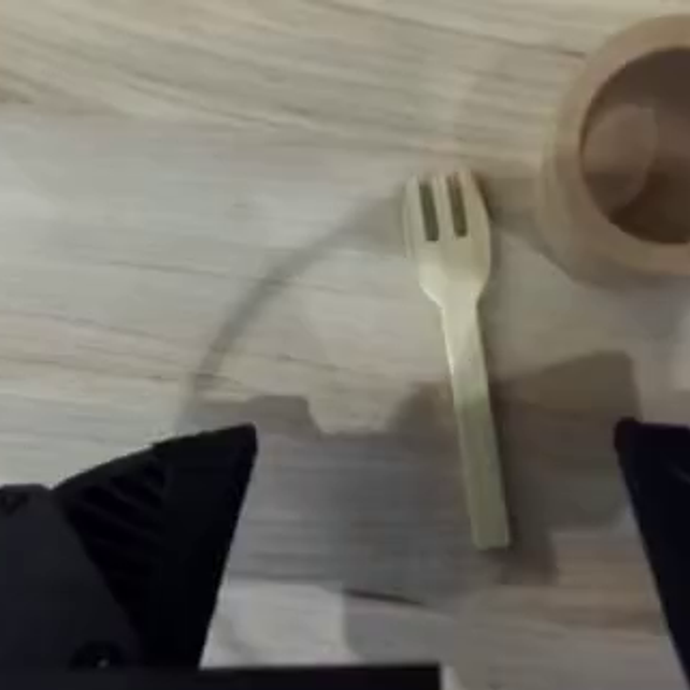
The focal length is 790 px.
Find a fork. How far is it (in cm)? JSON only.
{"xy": [446, 207], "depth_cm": 23.5}
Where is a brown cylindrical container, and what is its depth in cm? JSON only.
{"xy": [673, 160], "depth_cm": 21.8}
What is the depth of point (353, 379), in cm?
24.2
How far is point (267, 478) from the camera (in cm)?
24.5
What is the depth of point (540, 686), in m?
0.244
